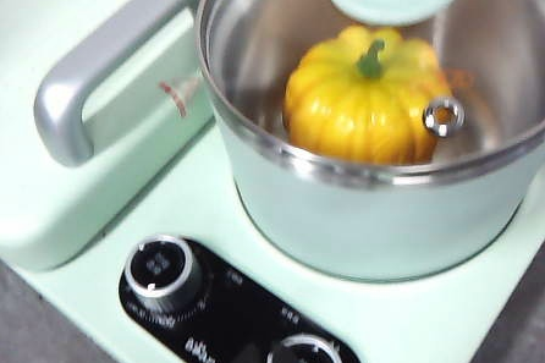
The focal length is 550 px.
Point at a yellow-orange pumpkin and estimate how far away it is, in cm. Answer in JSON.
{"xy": [367, 94], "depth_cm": 25.0}
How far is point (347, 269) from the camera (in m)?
0.260
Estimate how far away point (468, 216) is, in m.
0.224
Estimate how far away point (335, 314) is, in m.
0.260
